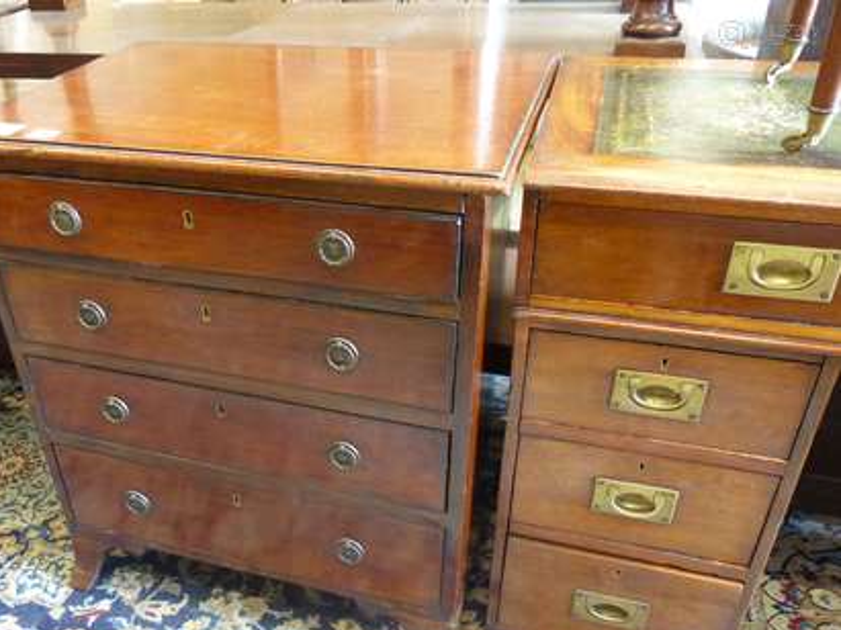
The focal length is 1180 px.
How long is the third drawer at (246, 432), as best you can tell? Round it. 0.5 metres
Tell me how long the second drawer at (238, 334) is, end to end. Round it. 0.5 metres
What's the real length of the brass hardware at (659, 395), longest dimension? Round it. 0.1 metres
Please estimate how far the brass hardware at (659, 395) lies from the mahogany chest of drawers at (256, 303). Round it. 0.5 metres
